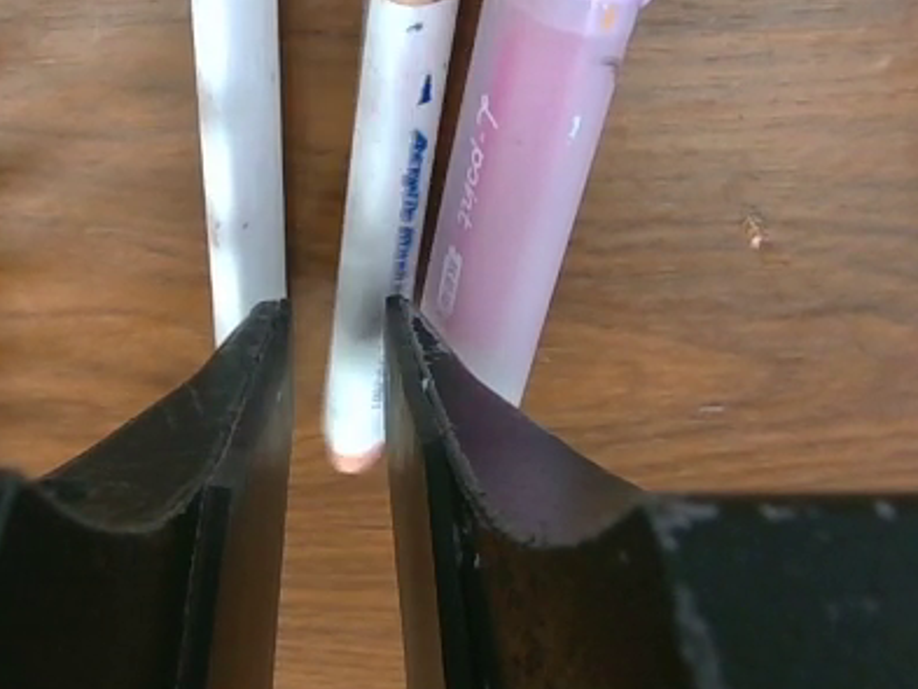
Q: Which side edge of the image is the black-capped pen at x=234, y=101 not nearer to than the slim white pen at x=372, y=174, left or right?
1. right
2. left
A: 1
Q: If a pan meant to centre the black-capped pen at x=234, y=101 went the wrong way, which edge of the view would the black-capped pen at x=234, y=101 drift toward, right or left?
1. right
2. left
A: 2
